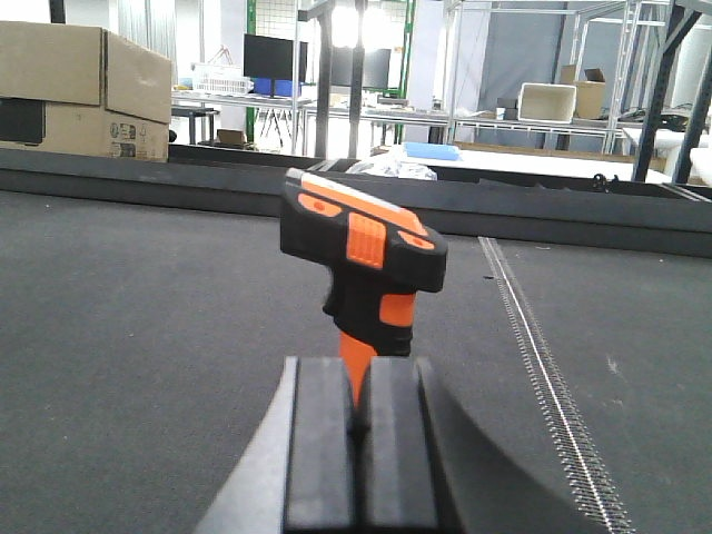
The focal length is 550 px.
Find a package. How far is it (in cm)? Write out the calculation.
Location: (87, 94)
Opposite edges: (78, 153), (88, 27)
Apparent span = sqrt((88 - 78)**2 + (153 - 27)**2) = 126 px
Physical span ~ 21.5 cm
Depth = focal length * physical span / apparent span = 550 * 21.5 / 126 = 93.8 cm
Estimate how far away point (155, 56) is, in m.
1.11
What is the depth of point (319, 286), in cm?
63.9
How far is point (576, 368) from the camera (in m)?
0.49
